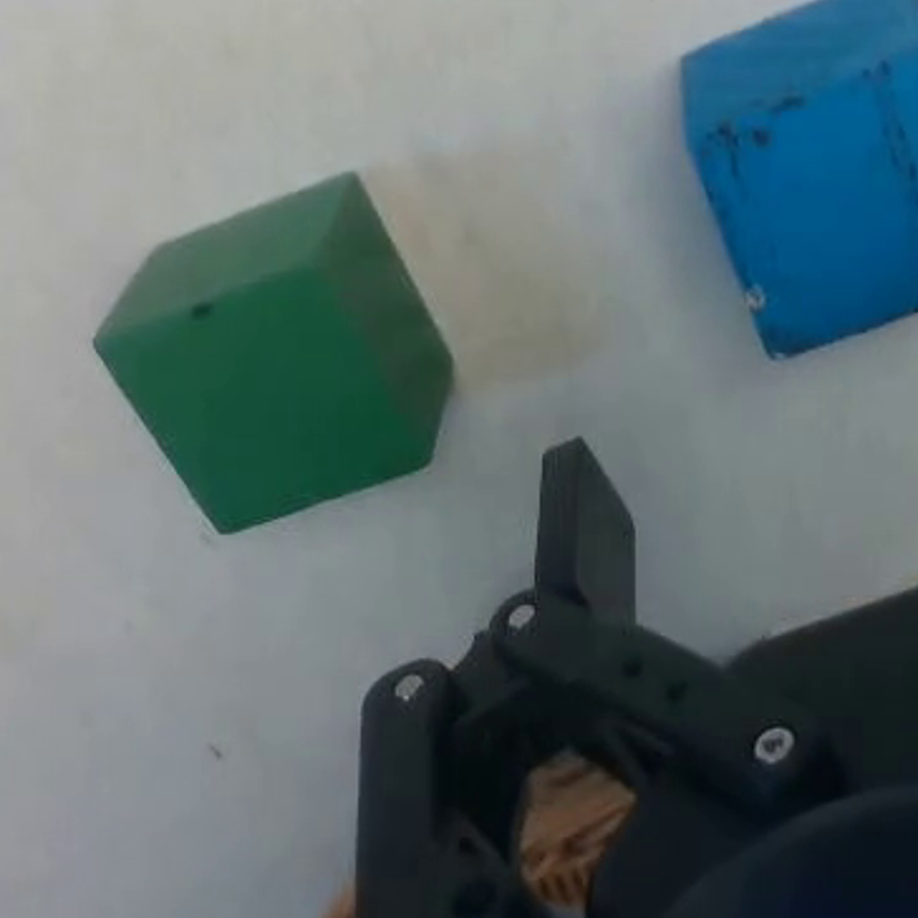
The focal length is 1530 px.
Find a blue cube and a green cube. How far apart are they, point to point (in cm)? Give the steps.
Blue cube: pixel (830, 145), depth ≈ 28.0 cm
Green cube: pixel (271, 341), depth ≈ 30.1 cm
Gap across the image ≈ 11.2 cm
Depth gap = 30.1 − 28.0 = 2.1 cm
Total distance = √(gap across the image² + depth gap²) = √(11.2² + 2.1²) = 11.4 cm
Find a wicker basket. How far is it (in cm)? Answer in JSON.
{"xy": [573, 813], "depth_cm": 36.2}
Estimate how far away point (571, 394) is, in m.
0.365
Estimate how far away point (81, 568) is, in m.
0.391
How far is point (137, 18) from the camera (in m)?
0.316
